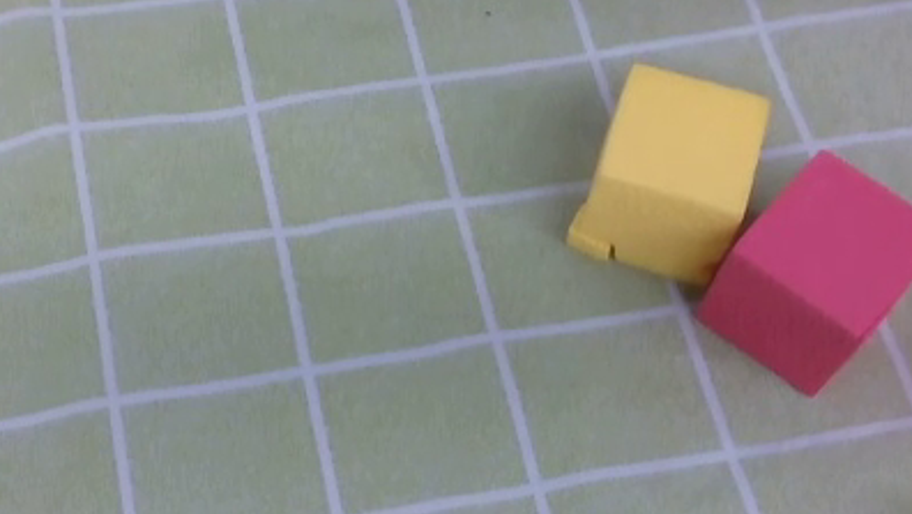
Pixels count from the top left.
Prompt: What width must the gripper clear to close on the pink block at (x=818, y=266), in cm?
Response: Around 3.6 centimetres

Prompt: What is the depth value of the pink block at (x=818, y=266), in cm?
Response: Around 32.4 centimetres

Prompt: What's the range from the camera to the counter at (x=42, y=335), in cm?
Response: Around 35.7 centimetres

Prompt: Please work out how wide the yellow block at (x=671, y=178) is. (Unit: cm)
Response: Around 3.5 centimetres

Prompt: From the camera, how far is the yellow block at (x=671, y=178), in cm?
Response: Around 33.5 centimetres

